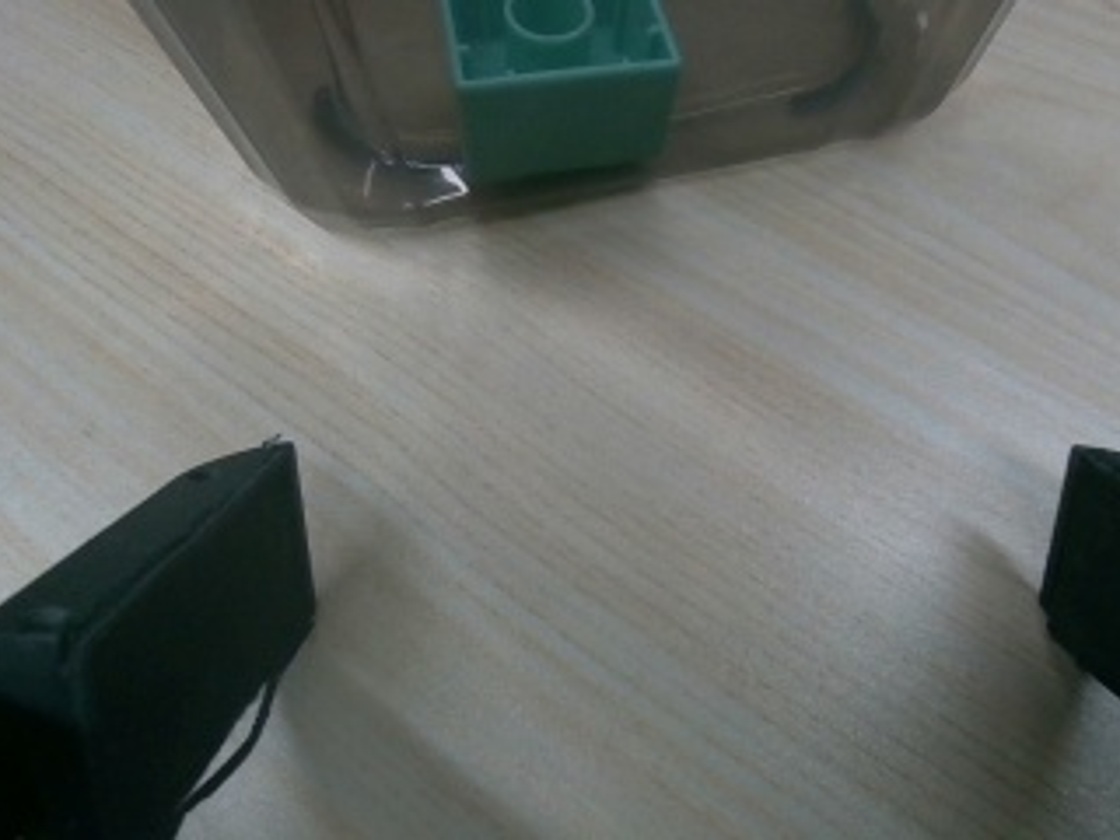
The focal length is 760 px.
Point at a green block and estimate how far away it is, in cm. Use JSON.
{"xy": [565, 61], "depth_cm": 10.8}
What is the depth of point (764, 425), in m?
0.108
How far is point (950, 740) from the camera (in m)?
0.089
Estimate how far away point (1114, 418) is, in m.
0.109
